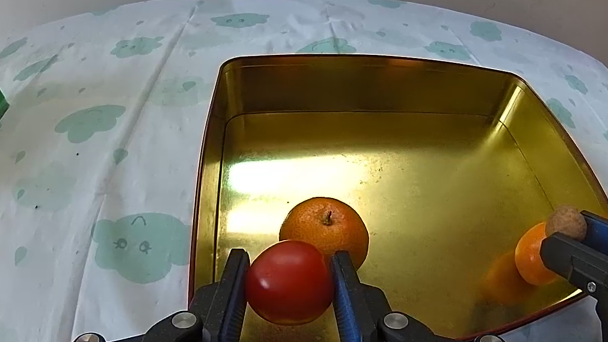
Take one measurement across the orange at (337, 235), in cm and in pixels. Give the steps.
Physical size ≈ 4.0 cm
Edge pixels: (291, 210), (367, 251)
Apparent size = √((367 - 291)² + (251 - 210)²) = 86 px
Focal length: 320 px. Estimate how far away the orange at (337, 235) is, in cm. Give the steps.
Depth = focal length × physical size / apparent size = 320 × 4.0 / 86 = 14.9 cm
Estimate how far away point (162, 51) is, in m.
0.303
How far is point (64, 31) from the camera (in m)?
0.363
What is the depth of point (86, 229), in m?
0.169
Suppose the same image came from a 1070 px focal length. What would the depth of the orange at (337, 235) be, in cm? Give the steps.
Depth = focal length × physical size / apparent size = 1070 × 4.0 / 86 = 49.8 cm
